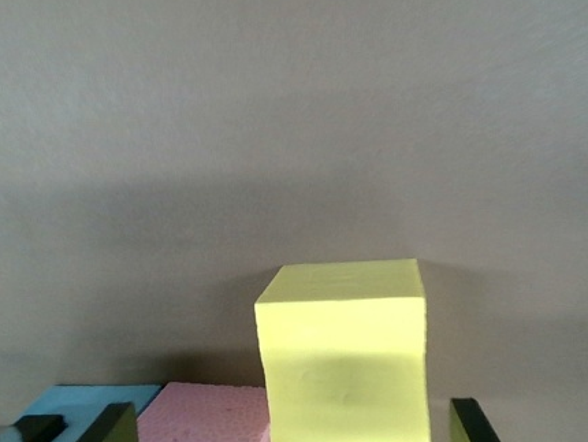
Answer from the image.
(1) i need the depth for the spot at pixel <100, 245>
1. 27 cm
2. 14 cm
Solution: 1
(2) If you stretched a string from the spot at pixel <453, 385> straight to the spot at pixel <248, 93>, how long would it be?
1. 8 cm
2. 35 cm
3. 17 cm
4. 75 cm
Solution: 3
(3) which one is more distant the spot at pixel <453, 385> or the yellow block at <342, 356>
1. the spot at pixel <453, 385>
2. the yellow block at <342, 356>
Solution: 1
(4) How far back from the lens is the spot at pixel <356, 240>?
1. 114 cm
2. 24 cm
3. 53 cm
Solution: 2
